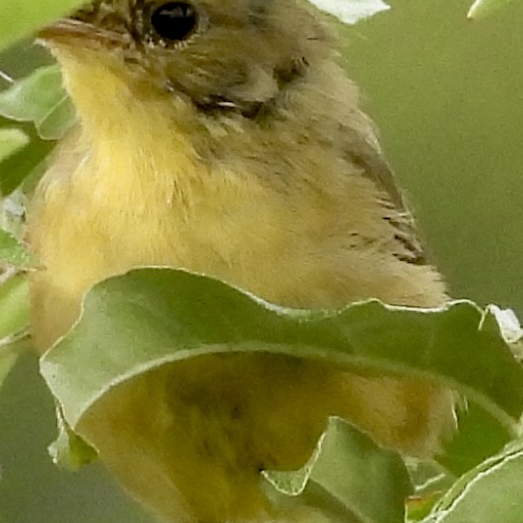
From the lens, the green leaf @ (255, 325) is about 0.288 metres away.
